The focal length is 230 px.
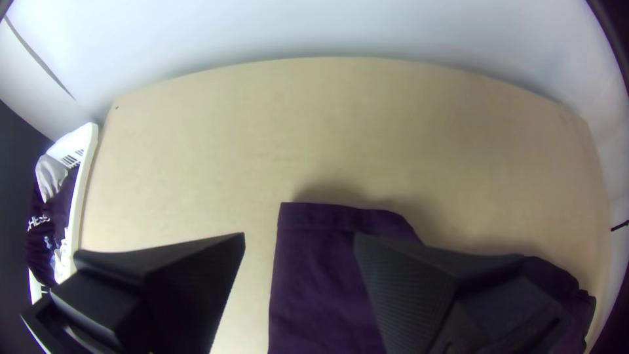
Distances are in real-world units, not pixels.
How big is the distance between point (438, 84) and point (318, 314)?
0.297 meters

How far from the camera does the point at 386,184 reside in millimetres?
199

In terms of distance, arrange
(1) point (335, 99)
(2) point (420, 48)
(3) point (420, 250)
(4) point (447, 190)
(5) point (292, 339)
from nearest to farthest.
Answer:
(3) point (420, 250) < (5) point (292, 339) < (4) point (447, 190) < (1) point (335, 99) < (2) point (420, 48)

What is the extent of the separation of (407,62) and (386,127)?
0.123m

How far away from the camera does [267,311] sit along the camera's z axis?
0.171 m

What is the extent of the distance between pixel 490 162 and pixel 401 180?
0.131 m

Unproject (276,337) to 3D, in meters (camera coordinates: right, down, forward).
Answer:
(-0.018, 0.131, 0.158)

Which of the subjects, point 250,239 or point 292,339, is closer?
point 292,339

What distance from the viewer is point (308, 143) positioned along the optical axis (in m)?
0.219

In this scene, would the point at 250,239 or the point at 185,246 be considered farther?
the point at 250,239

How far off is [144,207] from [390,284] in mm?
252

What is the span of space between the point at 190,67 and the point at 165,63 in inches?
2.30

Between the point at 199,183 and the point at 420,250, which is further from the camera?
the point at 199,183

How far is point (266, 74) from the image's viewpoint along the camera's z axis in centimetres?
25.7

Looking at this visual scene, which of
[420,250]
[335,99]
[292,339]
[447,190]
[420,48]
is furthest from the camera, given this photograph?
[420,48]

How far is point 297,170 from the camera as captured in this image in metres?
0.211

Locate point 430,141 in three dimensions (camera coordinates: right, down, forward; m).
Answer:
(0.141, -0.043, 0.210)

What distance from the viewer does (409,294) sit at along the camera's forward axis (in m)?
0.060

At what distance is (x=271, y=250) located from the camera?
189mm

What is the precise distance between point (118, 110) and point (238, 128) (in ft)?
0.808

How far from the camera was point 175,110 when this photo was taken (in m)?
0.253

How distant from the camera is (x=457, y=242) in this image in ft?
0.571

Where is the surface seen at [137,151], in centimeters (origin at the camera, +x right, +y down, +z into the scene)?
(-21.1, -3.9, 24.0)
